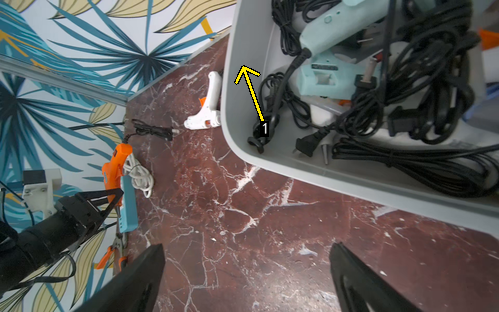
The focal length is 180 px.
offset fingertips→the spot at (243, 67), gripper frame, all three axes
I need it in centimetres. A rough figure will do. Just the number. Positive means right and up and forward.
[-1, 8, 23]
